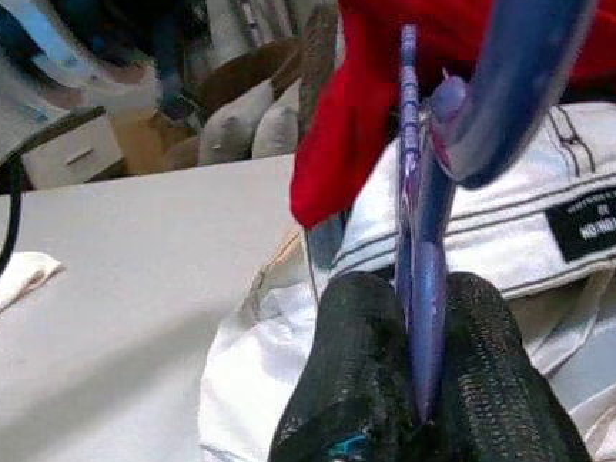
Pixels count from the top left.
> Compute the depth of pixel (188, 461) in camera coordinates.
34.8 cm.
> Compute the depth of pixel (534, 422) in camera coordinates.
5.8 cm.
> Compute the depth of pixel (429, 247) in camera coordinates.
7.7 cm.
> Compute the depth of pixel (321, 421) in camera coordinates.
5.9 cm.
